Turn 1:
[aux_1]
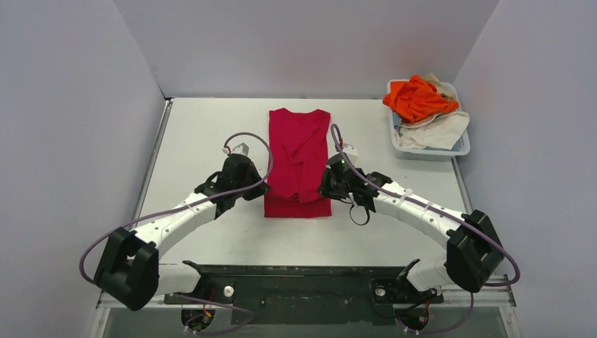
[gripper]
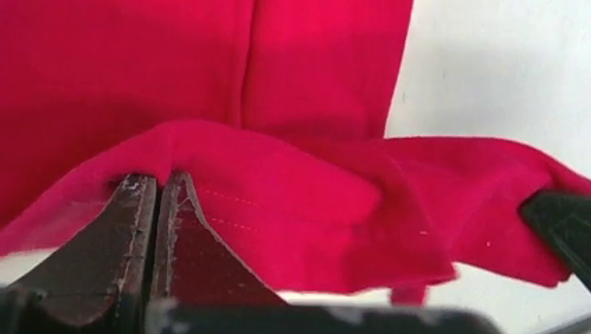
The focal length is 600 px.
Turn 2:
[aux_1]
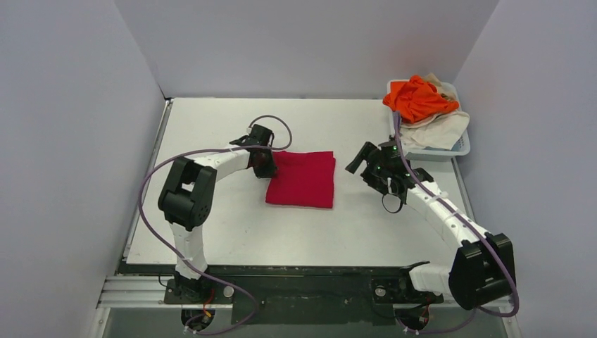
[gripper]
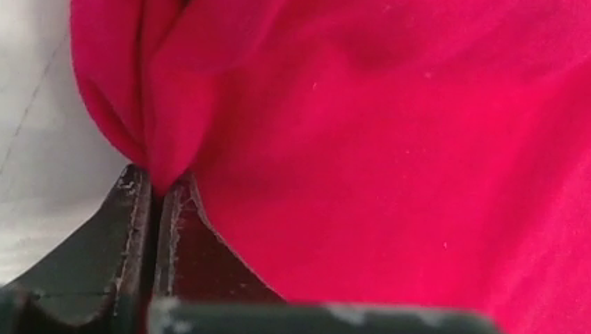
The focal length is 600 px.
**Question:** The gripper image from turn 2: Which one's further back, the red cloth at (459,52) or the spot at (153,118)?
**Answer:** The red cloth at (459,52).

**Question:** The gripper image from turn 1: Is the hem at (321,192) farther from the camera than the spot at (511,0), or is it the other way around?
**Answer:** The spot at (511,0).

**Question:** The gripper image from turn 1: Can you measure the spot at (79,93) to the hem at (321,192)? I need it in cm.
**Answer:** Approximately 9.7 cm.

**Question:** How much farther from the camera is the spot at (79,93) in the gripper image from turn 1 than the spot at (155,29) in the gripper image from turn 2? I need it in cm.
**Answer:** 9.2 cm.

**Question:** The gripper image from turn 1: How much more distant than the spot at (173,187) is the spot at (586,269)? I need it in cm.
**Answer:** Approximately 11.3 cm.

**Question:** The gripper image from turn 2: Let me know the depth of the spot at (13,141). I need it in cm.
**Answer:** Approximately 12.8 cm.

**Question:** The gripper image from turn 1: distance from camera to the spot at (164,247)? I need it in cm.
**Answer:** Approximately 9.3 cm.

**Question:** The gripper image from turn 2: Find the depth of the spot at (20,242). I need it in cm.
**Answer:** Approximately 14.3 cm.

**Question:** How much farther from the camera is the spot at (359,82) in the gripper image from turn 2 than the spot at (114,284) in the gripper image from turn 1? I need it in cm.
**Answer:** 8.0 cm.

